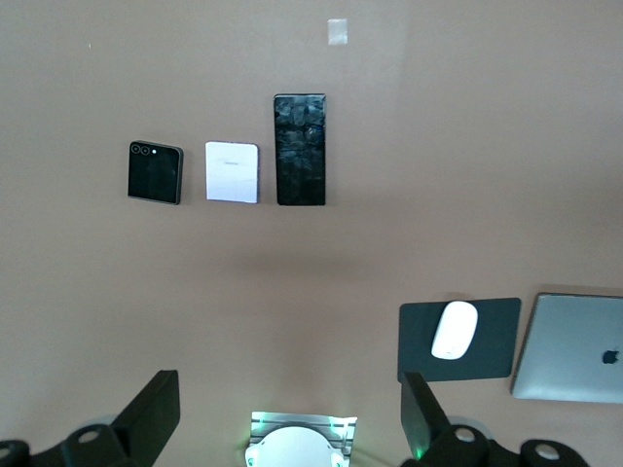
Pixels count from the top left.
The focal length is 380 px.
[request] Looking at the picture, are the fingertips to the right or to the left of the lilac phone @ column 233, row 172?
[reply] Right.
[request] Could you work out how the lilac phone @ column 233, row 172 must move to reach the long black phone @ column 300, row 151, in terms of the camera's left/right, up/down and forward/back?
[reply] 98 mm right, 29 mm up, 11 mm back.
